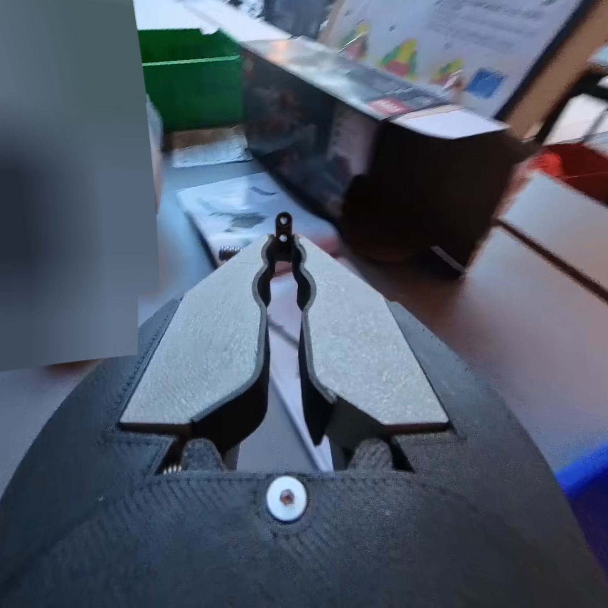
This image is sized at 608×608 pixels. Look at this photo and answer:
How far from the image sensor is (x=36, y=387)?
0.243 m

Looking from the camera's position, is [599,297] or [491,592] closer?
[491,592]

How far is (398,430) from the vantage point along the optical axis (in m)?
0.068

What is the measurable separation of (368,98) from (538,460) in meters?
0.306

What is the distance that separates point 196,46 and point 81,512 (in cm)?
76.2

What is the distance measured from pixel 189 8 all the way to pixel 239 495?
1678 mm

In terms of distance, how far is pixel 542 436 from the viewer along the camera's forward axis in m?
0.261

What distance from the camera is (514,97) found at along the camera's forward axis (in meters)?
0.313

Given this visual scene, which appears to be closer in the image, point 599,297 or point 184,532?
point 184,532

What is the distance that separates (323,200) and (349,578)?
36.1 centimetres

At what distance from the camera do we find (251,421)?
0.075 metres

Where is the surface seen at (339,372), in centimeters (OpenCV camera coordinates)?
(0.7, 1.4, 7.7)

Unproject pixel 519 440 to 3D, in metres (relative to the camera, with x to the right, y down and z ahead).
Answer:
(0.039, 0.024, 0.067)

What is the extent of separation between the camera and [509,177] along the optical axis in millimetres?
261

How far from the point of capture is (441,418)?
7.0cm

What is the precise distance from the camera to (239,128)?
0.528m

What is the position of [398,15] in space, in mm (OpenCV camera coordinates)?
(114, -357, 379)

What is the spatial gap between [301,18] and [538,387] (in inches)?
72.61

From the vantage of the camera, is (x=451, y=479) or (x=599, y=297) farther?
(x=599, y=297)

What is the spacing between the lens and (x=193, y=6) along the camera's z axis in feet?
3.864

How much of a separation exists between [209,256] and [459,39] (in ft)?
1.161
